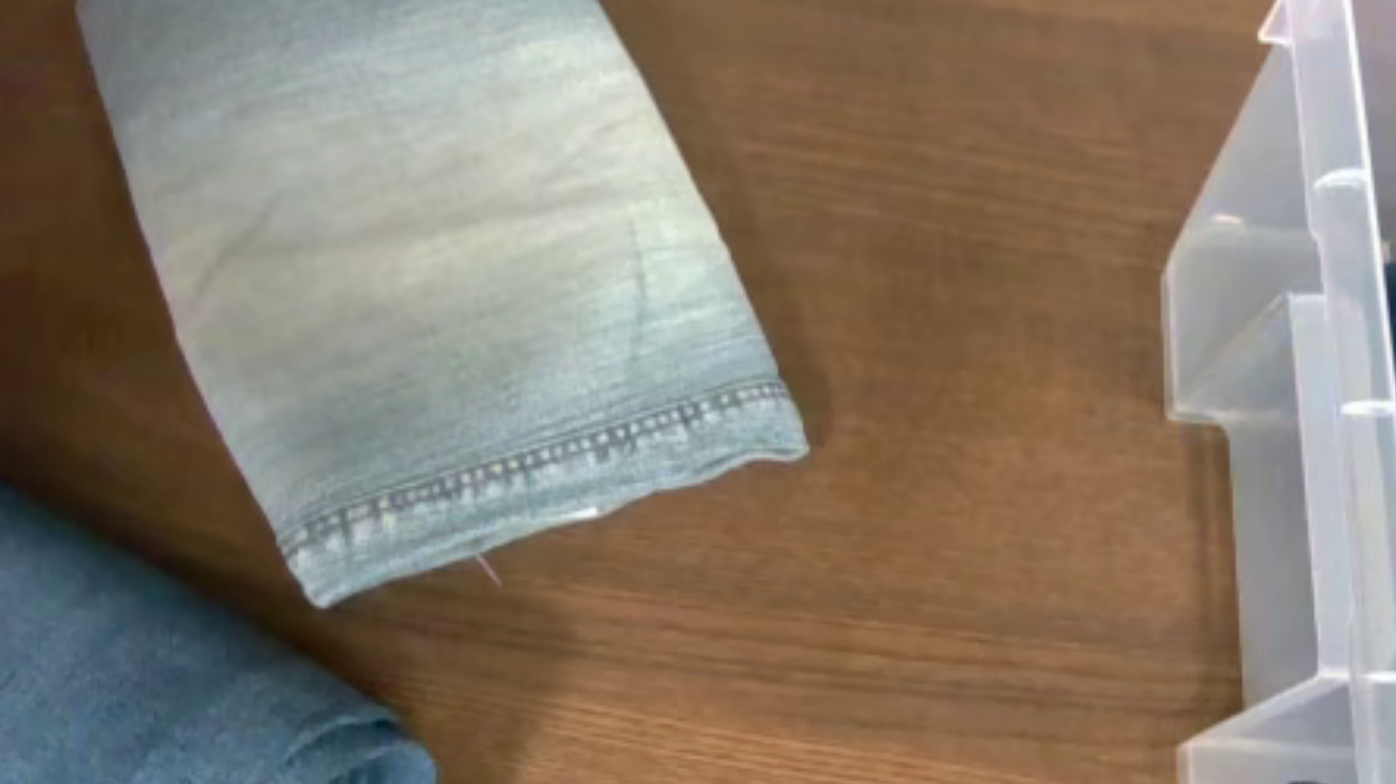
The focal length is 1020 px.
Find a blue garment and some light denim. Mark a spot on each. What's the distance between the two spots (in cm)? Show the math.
Blue garment: at (29, 700), depth ≈ 24.7 cm
Light denim: at (481, 362), depth ≈ 29.3 cm
Offset in the image plane ≈ 13.2 cm
Depth offset = 29.3 − 24.7 = 4.6 cm
Total distance = √(offset in the image plane² + depth offset²) = √(13.2² + 4.6²) = 14.0 cm
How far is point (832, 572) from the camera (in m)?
0.317
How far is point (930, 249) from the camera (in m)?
0.353
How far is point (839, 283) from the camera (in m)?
0.349
